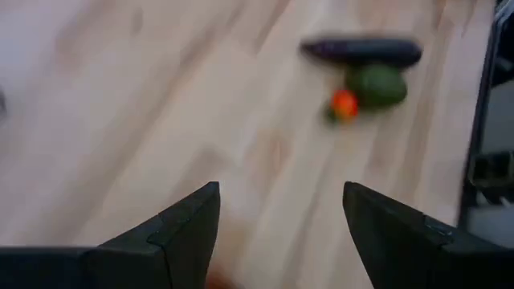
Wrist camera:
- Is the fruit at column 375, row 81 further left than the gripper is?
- no
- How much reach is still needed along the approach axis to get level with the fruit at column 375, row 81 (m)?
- 0.201 m
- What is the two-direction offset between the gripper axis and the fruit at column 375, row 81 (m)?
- right 0.119 m, up 0.025 m
